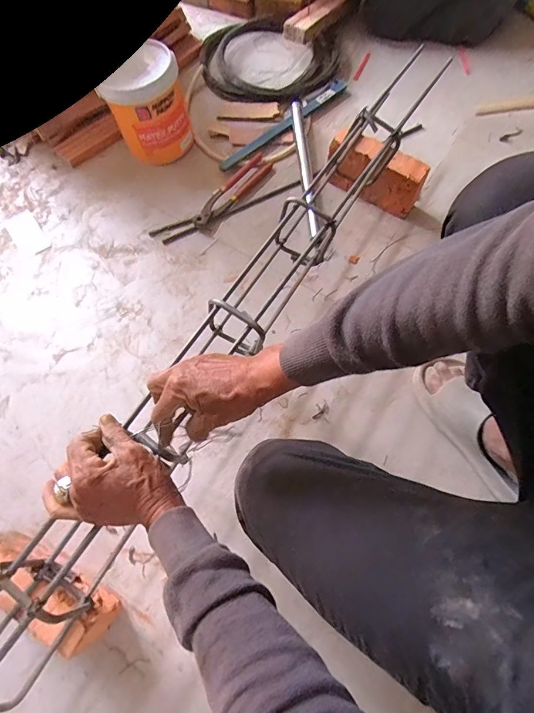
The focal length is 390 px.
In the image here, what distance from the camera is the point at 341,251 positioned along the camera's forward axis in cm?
76.7

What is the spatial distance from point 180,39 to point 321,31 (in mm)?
357

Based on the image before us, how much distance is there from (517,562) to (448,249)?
0.260 m

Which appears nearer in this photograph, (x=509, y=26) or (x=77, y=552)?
(x=77, y=552)

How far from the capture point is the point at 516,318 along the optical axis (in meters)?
0.219

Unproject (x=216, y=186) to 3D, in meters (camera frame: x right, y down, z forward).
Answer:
(-0.106, -0.356, 0.827)

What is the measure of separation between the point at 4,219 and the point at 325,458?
2.663 feet

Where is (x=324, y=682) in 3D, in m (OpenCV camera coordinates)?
(0.040, 0.227, 0.275)

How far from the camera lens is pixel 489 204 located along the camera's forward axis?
0.956 ft

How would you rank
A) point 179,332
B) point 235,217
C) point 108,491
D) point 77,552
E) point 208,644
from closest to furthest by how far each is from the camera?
point 208,644 → point 108,491 → point 77,552 → point 179,332 → point 235,217

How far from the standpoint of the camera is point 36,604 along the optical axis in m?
0.381

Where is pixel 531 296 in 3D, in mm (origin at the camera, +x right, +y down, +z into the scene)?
(141, -32, 210)

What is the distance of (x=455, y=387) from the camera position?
1.866 ft

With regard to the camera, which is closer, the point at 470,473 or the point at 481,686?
the point at 481,686

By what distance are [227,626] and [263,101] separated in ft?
3.308

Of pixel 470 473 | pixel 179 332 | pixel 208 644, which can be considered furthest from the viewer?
pixel 179 332

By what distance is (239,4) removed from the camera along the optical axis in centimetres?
100.9

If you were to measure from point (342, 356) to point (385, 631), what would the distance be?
0.824 feet

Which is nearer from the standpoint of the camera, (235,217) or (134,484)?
(134,484)

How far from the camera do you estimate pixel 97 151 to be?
856mm

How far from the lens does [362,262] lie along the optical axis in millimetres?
760

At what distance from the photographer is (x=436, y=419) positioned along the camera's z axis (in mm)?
620

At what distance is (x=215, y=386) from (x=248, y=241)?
1.573 feet
